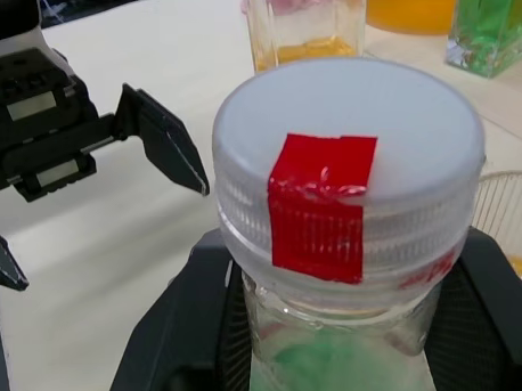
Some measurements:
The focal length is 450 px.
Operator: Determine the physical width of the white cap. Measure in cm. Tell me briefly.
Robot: Looks like 3.5 centimeters.
